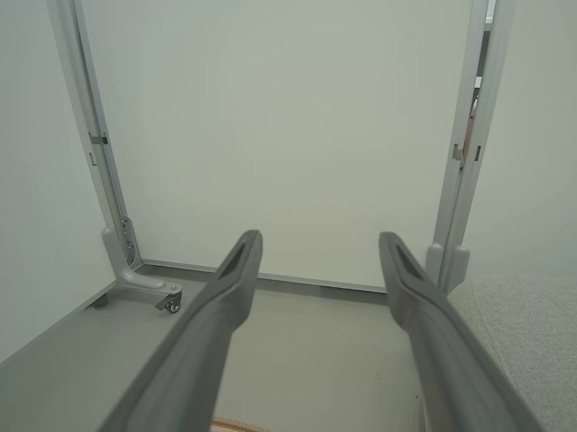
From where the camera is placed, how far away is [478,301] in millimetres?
406

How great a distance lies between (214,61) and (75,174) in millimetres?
452

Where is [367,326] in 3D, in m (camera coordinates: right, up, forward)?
(0.219, -0.309, 0.801)

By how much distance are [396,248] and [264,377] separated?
691 mm

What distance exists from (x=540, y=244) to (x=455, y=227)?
20.5 cm

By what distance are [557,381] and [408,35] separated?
657mm

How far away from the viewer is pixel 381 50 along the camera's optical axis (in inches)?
25.06

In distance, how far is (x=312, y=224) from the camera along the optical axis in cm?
83.1

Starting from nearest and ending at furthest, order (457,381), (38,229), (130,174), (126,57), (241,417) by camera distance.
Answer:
(457,381) → (241,417) → (38,229) → (126,57) → (130,174)

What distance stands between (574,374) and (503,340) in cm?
7.3

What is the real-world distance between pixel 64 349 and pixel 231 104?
30.84 inches

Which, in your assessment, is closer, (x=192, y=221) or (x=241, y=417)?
(x=241, y=417)

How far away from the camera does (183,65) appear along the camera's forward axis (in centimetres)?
76.0

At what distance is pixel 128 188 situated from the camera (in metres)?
0.95

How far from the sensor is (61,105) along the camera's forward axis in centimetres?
71.4

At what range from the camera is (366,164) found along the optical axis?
0.73 meters

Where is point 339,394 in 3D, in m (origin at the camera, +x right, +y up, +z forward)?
(0.111, -0.388, 0.625)

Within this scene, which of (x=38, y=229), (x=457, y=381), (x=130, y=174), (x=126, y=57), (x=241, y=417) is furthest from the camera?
(x=130, y=174)

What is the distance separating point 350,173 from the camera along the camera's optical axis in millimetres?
751

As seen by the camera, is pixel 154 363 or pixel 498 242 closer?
pixel 154 363

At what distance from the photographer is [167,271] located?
1075 mm

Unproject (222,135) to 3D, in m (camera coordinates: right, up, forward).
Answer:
(-0.176, 0.216, 0.803)

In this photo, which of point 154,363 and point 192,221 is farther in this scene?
point 192,221
